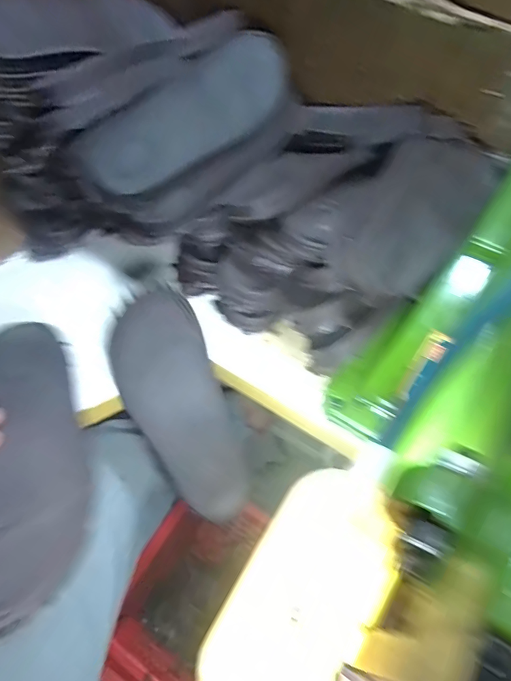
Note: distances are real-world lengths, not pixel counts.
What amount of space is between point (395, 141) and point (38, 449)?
459mm

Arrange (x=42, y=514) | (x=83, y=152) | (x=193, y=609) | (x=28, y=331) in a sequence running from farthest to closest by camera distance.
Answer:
(x=193, y=609) → (x=83, y=152) → (x=28, y=331) → (x=42, y=514)

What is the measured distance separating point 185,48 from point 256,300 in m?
0.29

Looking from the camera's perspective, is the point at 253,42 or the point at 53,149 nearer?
the point at 53,149

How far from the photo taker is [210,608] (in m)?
0.86

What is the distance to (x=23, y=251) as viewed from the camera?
1.771 ft

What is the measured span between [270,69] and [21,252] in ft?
1.19

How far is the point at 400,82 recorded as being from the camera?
0.55 metres

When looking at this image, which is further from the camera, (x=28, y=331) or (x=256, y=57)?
(x=256, y=57)

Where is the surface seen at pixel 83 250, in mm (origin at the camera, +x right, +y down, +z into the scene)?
(-213, -111, 546)

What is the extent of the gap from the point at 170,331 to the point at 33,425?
6.26 inches

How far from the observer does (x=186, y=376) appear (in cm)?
47.3

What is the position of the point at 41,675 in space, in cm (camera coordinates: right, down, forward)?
(-20.8, 32.6, 43.1)

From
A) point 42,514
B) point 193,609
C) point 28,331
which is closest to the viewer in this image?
point 42,514

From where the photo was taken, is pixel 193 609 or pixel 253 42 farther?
pixel 193 609

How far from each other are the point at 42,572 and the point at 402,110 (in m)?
0.56

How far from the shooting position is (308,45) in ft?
1.72

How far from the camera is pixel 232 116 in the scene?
1.654ft

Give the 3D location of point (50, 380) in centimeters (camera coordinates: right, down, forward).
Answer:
(-17.8, 3.4, 38.4)

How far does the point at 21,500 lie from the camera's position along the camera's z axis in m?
0.30

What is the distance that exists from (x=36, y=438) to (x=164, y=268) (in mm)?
270

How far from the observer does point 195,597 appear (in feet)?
2.86

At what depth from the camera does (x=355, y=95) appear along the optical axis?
56.1 cm
